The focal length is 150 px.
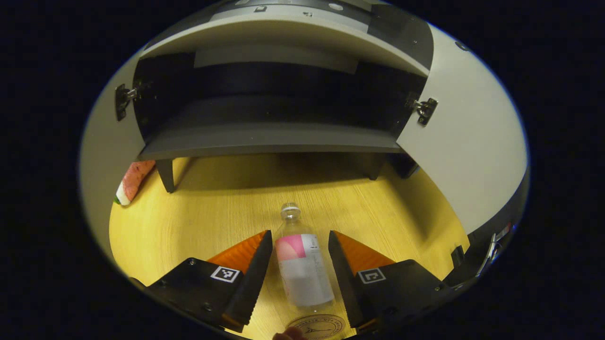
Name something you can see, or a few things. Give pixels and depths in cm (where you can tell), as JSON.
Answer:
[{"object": "round coaster", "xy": [317, 326]}, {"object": "clear plastic bottle", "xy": [302, 264]}, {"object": "cabinet", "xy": [270, 137], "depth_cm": 18.1}, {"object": "yellow wooden counter", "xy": [213, 217], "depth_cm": 20.4}]

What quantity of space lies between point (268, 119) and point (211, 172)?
6.53 inches

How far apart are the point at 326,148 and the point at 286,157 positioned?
0.515ft

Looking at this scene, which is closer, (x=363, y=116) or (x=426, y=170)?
(x=426, y=170)

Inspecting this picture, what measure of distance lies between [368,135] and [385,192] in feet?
0.55

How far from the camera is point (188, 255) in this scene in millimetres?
145

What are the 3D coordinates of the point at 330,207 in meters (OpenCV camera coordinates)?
(0.051, 0.069, 0.264)

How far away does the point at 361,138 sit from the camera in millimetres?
226

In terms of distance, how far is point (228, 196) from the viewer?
9.40 inches

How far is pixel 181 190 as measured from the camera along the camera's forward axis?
0.22 m

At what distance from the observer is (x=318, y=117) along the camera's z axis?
0.852 ft

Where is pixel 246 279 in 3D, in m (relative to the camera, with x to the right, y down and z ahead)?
(-0.033, 0.072, 0.064)

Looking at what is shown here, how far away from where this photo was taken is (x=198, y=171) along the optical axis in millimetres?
260

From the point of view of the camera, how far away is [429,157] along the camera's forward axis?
7.26 inches

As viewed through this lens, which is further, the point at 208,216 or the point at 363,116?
the point at 363,116

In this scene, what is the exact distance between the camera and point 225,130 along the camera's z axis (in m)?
0.18

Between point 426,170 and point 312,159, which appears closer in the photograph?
point 426,170

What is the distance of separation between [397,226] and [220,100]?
1.688 feet
